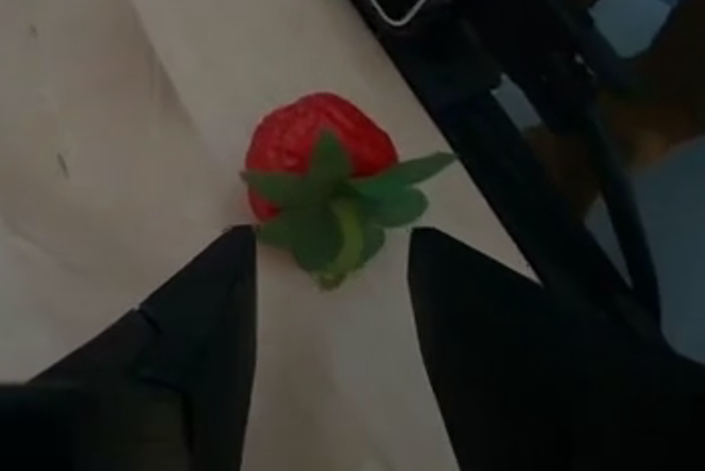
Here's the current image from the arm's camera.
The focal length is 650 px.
1. To aim at the strawberry at 327,177, where should the TCP go, across and up or down?
Left: 0.1 cm, then up: 0.9 cm
2. The strawberry at 327,177: how far in front of the fingers, along the direction the hand points?
1.7 cm
